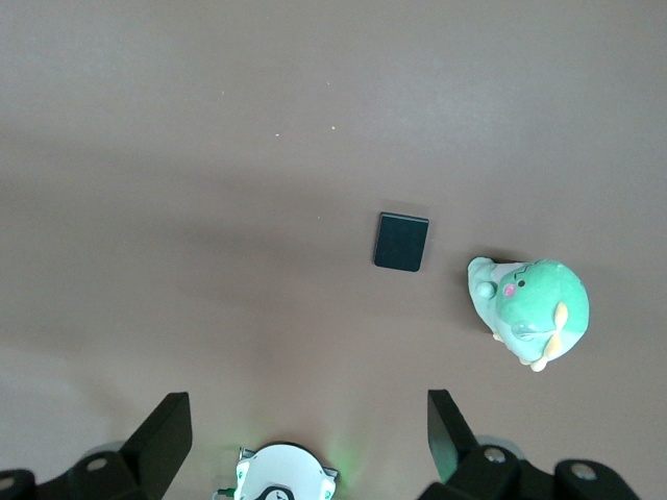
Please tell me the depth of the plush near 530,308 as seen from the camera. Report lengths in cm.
About 45.6 cm
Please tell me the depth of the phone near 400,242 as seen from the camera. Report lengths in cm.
About 61.5 cm
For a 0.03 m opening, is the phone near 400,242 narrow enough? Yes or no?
No
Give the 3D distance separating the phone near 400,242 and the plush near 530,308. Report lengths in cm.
About 21.6 cm
